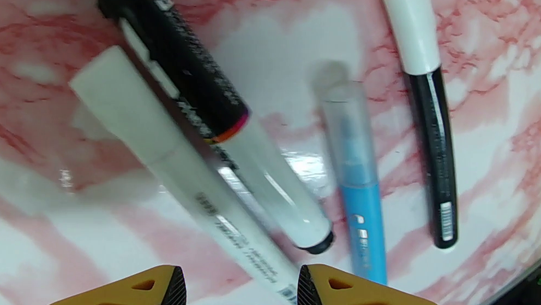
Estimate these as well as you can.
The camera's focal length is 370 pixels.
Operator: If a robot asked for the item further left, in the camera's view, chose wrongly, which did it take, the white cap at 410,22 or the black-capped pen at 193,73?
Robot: The white cap
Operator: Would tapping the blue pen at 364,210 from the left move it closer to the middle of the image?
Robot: No
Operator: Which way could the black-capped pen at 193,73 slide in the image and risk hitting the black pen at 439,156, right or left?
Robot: Right
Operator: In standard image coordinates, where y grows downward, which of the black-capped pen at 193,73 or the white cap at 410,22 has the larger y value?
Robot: The black-capped pen
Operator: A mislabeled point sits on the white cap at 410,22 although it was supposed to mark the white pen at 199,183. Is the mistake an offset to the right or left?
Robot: Right
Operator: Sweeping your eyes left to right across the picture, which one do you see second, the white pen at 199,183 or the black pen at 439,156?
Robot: The black pen
